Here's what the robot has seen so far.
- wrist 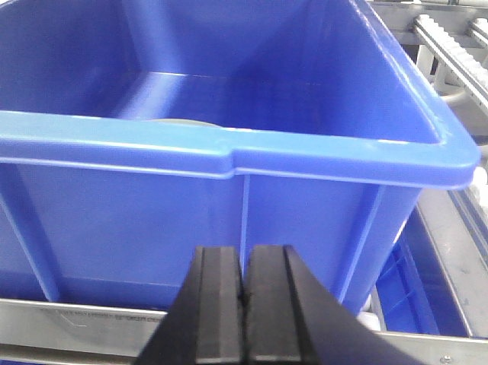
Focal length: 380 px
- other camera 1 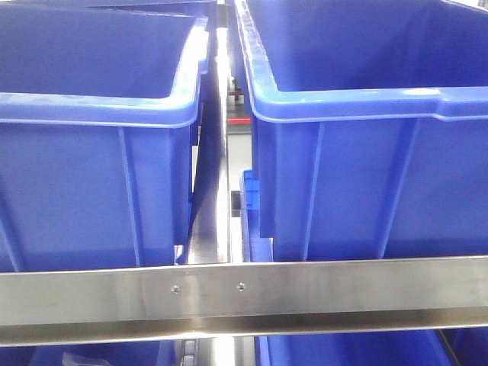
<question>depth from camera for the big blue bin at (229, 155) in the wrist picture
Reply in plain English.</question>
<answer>0.17 m or so.</answer>
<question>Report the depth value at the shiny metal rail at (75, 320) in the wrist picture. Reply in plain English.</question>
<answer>Depth: 0.29 m.</answer>
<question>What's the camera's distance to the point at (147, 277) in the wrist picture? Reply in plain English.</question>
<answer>Maybe 0.26 m.</answer>
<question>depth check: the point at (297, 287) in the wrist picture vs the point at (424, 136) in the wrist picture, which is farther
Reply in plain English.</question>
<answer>The point at (424, 136) in the wrist picture is the farther one.</answer>
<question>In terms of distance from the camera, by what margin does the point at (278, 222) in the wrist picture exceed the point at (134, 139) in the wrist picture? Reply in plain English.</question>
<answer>Depth difference is 0.05 m.</answer>
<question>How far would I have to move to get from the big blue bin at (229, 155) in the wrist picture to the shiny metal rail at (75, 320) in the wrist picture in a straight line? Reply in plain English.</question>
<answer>I get 0.21 m.</answer>
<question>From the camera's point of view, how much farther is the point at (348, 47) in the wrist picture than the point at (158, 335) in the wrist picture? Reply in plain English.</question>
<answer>Just about 0.31 m.</answer>
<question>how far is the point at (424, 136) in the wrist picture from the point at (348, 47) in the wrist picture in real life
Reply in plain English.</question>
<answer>approx 0.22 m</answer>
